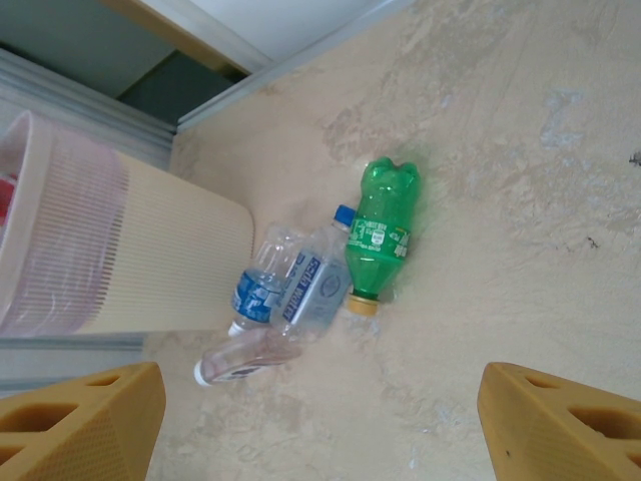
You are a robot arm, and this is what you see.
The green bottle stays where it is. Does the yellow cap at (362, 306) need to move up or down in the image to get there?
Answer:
up
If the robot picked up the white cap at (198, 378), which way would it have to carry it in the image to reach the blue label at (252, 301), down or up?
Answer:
up
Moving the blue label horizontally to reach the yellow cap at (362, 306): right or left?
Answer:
right
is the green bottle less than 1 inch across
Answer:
no
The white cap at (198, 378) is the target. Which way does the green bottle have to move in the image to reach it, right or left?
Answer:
left
